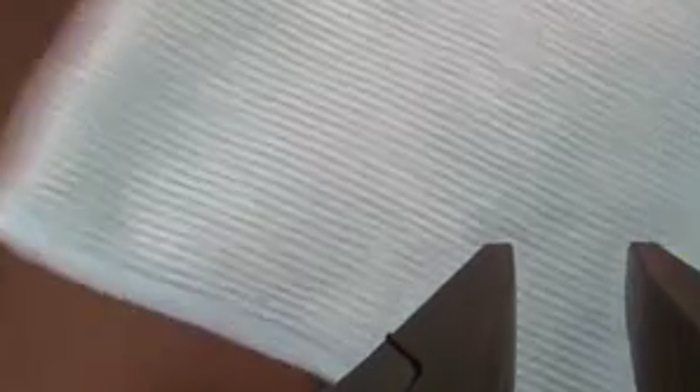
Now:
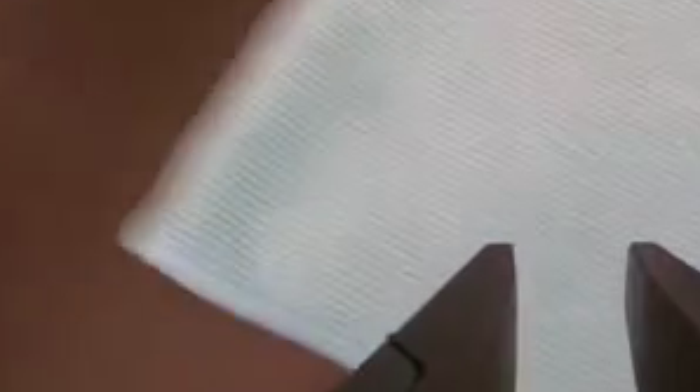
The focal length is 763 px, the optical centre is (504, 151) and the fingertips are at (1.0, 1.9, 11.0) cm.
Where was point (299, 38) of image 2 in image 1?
out of view
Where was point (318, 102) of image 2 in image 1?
[205, 24]
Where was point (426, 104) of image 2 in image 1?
[339, 21]
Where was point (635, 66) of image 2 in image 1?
out of view
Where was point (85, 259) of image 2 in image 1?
out of view
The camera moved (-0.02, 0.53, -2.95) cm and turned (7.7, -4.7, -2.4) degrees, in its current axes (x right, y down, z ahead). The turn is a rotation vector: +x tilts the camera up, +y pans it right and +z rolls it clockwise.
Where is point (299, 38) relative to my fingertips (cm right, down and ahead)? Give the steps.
Match in image 1: out of view, so can't triangulate
Depth ≈ 18.0 cm
Right of the camera = (x - centre x) × depth / focal length = (299 - 504) × 18.0 / 763 = -4.8 cm
Down from the camera = (y - centre y) × depth / focal length = (38 - 151) × 18.0 / 763 = -2.7 cm
Offset = (right, down, depth) - fingertips = (-4.8, -2.7, 18.0) - (1.0, 1.9, 11.0) = (-5.8, -4.6, 7.0) cm
Is that point where the fingertips would close? no
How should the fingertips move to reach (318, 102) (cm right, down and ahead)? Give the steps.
Match in image 1: (205, 24)
Lens distortion: small
Corrected for the turn = (205, 24) rotated by (-7.7, 4.7, 2.4) degrees = (282, 119)
Parallax in x = 282 - 318 = -36 px
Pixels from centre = 282 - 504 = -222 px
Depth = (focal length × move right - pixels from centre × move ahead) / parallax = (763 × (-0.02) - (-222) × (-2.95)) / (-36) = (-15.26 - 654.9) / (-36) = -670.16 / (-36) = 18.6 cm
Right of the camera = (x - centre x) × depth / focal length = (318 - 504) × 18.6 / 763 = -4.5 cm
Down from the camera = (y - centre y) × depth / focal length = (102 - 151) × 18.6 / 763 = -1.2 cm
Offset = (right, down, depth) - fingertips = (-4.5, -1.2, 18.6) - (1.0, 1.9, 11.0) = (-5.5, -3.1, 7.6) cm
Is that point where the fingertips would close? no
